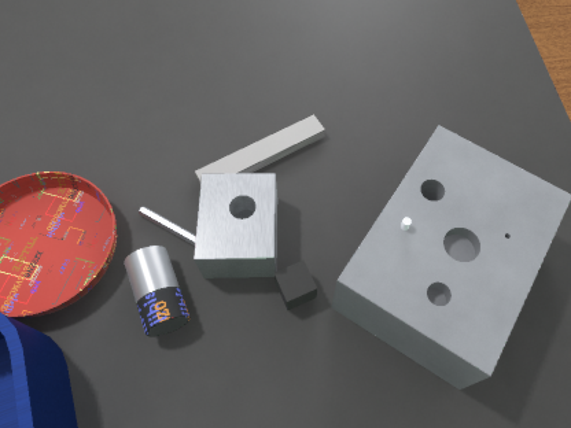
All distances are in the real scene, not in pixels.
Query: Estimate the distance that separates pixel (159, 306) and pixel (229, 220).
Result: 80 mm.
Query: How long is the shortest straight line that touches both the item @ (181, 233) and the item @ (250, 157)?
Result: 38 mm.
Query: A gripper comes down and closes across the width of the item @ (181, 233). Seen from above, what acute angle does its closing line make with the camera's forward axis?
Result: 31 deg.
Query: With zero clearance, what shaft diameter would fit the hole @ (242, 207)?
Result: 21 mm.
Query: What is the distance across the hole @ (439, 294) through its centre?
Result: 17 mm.
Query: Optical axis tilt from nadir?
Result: 25 deg.
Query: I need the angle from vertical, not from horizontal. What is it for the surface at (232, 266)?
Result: 0 deg.
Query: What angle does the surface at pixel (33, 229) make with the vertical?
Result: 90 deg.
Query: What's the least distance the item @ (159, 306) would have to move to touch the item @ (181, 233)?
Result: 19 mm.
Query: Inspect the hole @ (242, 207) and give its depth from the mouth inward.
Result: 27 mm.
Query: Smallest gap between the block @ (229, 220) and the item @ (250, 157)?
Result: 5 mm.
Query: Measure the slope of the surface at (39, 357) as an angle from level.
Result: 90 deg.
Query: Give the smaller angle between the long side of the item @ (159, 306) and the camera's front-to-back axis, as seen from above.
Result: 20 deg.
